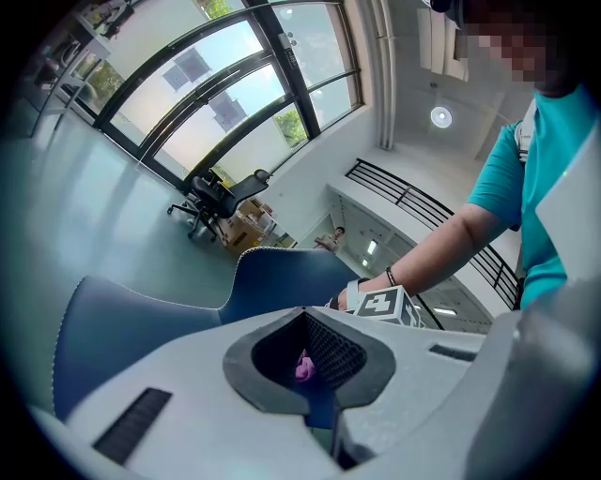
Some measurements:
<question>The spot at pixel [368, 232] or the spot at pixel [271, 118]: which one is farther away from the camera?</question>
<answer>spot at pixel [368, 232]</answer>
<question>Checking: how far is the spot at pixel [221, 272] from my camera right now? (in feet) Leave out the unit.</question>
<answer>4.5</answer>
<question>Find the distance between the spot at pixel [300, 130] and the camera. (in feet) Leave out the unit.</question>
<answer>8.4</answer>
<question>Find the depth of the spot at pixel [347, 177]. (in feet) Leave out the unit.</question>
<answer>11.6</answer>
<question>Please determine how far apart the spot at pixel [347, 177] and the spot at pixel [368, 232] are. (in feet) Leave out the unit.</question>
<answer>6.8</answer>
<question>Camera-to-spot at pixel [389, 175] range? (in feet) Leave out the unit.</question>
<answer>10.8</answer>
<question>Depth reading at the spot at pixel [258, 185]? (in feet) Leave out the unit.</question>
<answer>5.7</answer>
